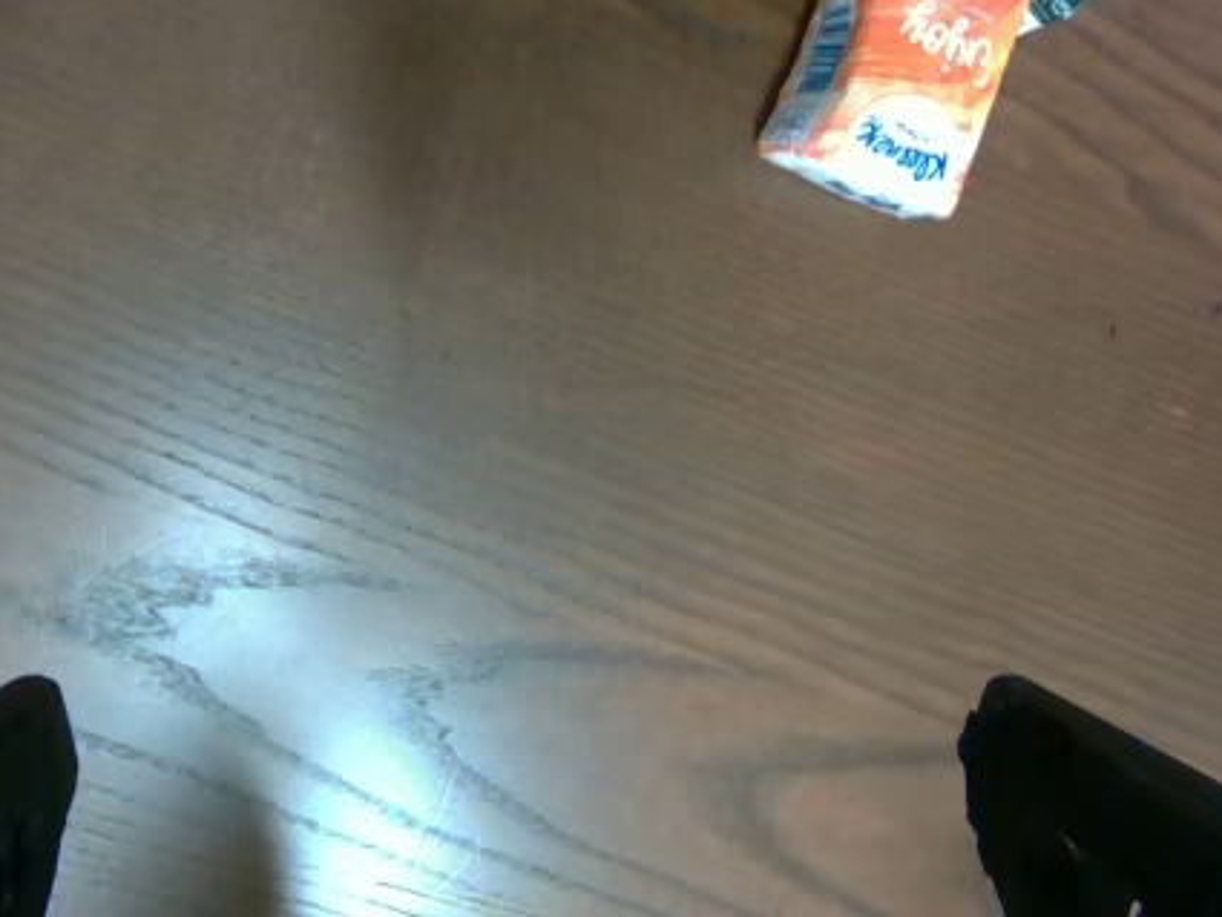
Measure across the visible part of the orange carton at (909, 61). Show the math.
Physical span ≈ 5.3 cm
Edges: (811, 23), (993, 93)
Apparent span = √((993 - 811)² + (93 - 23)²) = 195 px
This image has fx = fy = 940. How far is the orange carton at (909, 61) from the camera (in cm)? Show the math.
Depth = focal length · physical span / apparent span = 940 · 5.3 / 195 = 25.5 cm
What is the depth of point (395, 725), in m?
0.289
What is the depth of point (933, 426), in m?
0.303
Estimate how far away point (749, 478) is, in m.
0.296
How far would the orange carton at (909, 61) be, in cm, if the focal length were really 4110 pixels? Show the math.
Depth = focal length · physical span / apparent span = 4110 · 5.3 / 195 = 111.7 cm
